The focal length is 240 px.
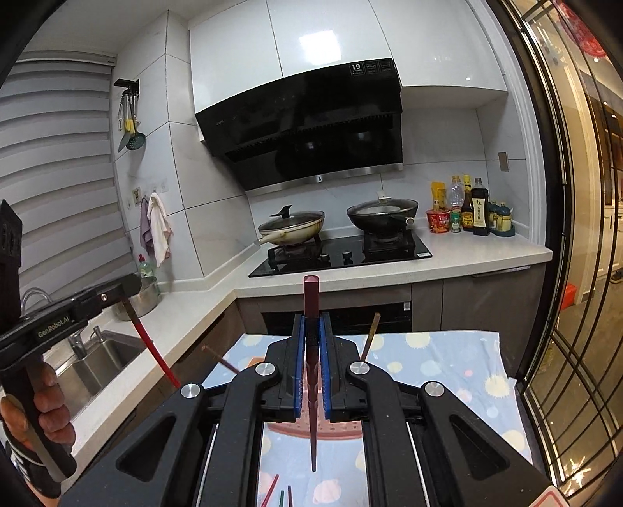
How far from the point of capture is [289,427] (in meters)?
0.35

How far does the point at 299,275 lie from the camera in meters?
0.93

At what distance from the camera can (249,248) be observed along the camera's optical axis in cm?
135.2

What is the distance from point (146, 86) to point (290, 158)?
86.0 cm

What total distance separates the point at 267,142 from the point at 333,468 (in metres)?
1.20

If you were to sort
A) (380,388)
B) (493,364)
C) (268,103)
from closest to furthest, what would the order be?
(380,388) < (493,364) < (268,103)

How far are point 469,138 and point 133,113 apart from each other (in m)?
1.73

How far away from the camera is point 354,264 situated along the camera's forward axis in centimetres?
91.5

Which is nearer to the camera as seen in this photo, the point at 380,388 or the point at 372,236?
the point at 380,388

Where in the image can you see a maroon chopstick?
(312, 351)

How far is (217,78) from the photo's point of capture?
81.3 cm

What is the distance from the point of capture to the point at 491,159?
95.5 cm

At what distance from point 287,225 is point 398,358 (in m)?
0.73

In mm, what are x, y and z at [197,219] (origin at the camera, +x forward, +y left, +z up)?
(947, 497, 185)

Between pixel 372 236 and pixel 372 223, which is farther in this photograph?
pixel 372 236

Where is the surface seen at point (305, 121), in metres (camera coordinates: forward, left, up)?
(0.881, 0.030, 0.582)

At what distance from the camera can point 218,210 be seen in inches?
43.54

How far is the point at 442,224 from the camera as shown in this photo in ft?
3.48
